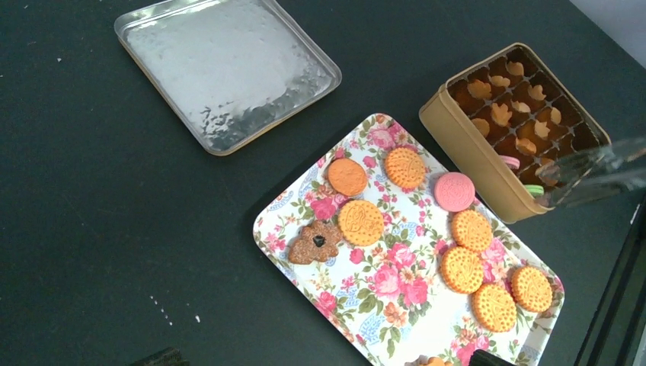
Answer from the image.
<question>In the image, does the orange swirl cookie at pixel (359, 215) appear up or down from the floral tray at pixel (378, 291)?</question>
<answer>up</answer>
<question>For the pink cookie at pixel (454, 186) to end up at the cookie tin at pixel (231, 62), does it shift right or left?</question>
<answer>left</answer>
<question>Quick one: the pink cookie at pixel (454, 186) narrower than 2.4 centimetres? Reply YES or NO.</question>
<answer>NO</answer>
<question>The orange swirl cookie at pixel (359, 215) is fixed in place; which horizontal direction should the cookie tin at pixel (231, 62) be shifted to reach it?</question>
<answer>right</answer>
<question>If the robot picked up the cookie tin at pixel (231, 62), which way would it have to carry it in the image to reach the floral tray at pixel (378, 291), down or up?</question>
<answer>down</answer>
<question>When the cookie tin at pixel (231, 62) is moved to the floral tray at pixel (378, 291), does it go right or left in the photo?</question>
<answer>right</answer>
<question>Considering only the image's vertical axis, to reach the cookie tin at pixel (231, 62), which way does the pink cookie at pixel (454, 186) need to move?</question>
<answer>up</answer>
